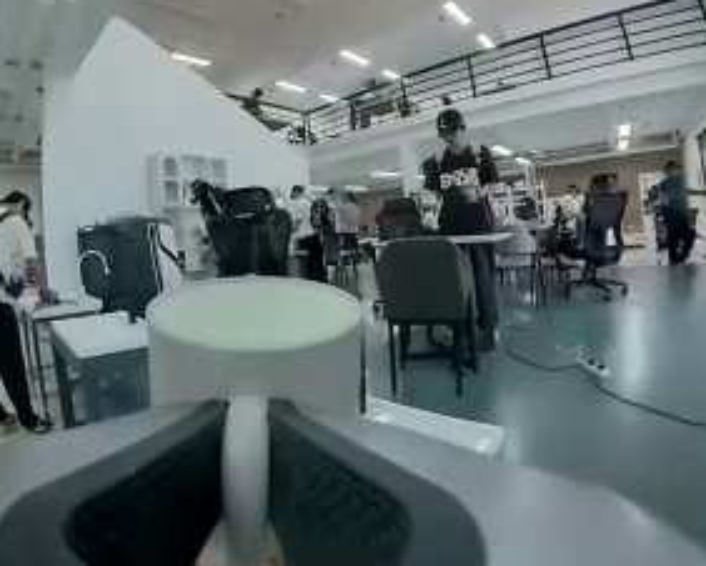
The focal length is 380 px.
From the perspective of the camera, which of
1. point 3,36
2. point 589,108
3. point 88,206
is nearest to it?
point 3,36

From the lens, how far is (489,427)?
2.413ft

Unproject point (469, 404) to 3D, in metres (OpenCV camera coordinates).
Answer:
(0.570, 0.587, 1.861)

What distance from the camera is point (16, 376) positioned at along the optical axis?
1.566 meters

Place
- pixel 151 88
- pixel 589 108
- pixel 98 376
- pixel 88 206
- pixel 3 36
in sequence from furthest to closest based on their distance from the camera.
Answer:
pixel 589 108
pixel 151 88
pixel 88 206
pixel 3 36
pixel 98 376

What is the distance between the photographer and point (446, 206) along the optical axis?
8.472 feet

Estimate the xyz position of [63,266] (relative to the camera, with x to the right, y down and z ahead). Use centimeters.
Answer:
(-229.0, -6.0, 245.4)

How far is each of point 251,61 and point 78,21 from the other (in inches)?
257.01

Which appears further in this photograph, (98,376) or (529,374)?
(529,374)

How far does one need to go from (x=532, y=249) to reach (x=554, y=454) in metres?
2.243

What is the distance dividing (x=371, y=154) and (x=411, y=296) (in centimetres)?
526.3

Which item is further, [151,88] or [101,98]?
[151,88]

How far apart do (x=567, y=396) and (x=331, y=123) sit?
21.703ft

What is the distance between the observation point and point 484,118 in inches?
209.99

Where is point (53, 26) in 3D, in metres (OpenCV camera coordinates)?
(-2.112, -1.858, 1.770)

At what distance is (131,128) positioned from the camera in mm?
3149

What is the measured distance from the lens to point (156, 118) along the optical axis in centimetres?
343.8

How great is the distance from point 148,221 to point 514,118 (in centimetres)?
504.3

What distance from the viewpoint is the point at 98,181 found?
9.279 feet

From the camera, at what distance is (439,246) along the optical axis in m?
1.662

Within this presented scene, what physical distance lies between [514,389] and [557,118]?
4.718 m

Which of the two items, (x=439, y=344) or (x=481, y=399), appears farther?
(x=439, y=344)

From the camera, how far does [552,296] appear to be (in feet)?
12.600
